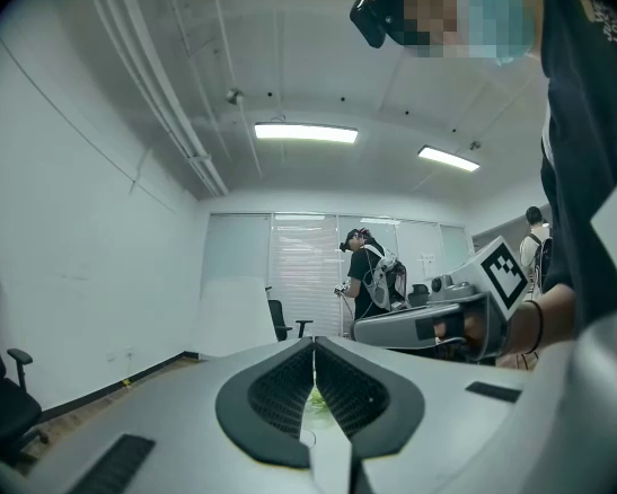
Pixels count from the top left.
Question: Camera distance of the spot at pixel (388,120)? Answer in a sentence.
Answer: The range from the camera to the spot at pixel (388,120) is 219.6cm.

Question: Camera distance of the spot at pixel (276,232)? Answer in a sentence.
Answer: The range from the camera to the spot at pixel (276,232) is 273.7cm.

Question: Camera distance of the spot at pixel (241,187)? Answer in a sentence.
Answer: The range from the camera to the spot at pixel (241,187) is 292.5cm.

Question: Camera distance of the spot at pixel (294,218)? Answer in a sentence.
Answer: The range from the camera to the spot at pixel (294,218) is 283.2cm.

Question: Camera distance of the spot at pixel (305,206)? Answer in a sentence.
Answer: The range from the camera to the spot at pixel (305,206) is 289.2cm.

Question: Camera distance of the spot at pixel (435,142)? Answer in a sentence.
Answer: The range from the camera to the spot at pixel (435,142) is 241.7cm.

